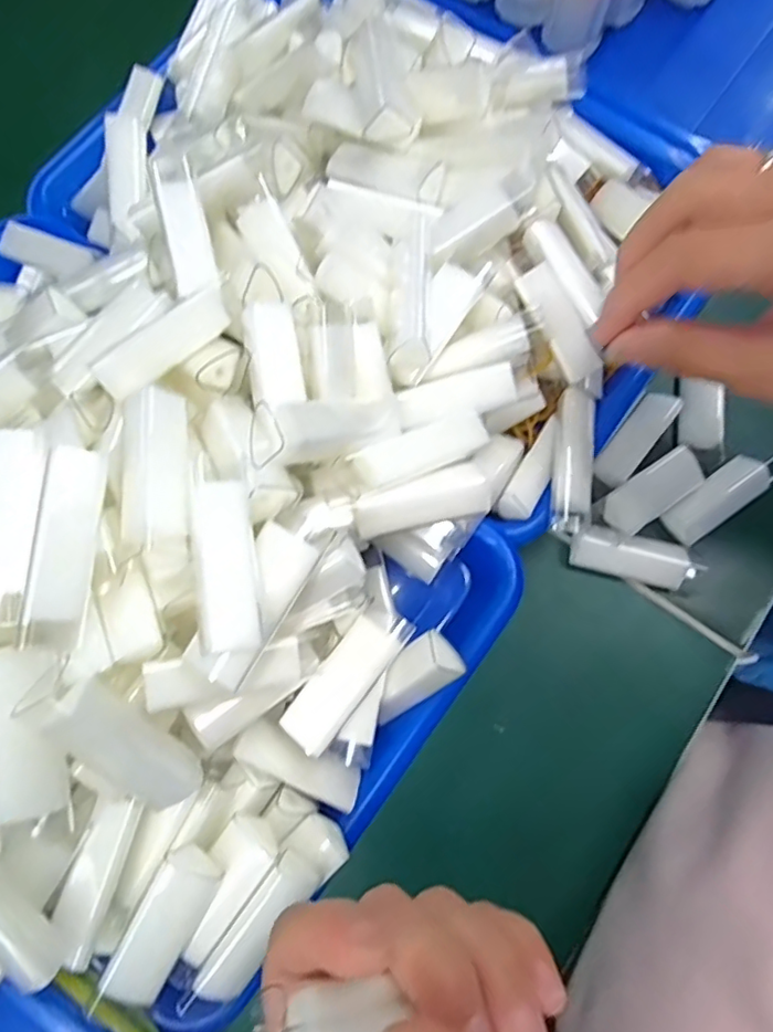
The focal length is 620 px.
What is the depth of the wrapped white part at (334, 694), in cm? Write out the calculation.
Endpoints: (402, 620), (303, 751)
Real size: about 6.6 cm
Size in the image = sqrt((402 - 303)^2 + (751 - 620)^2) = 164 px
Depth = focal length * real size / size in the image = 620 * 6.6 / 164 = 25.0 cm
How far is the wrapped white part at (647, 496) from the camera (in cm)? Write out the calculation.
Endpoints: (606, 524), (697, 460)
Real size: about 5.6 cm
Size in the image = sqrt((697 - 606)^2 + (524 - 460)^2) = 111 px
Depth = focal length * real size / size in the image = 620 * 5.6 / 111 = 31.3 cm
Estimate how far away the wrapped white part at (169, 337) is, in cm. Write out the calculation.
Endpoints: (99, 383), (222, 297)
Real size: about 6.1 cm
Size in the image = sqrt((222 - 99)^2 + (383 - 297)^2) = 150 px
Depth = focal length * real size / size in the image = 620 * 6.1 / 150 = 25.2 cm
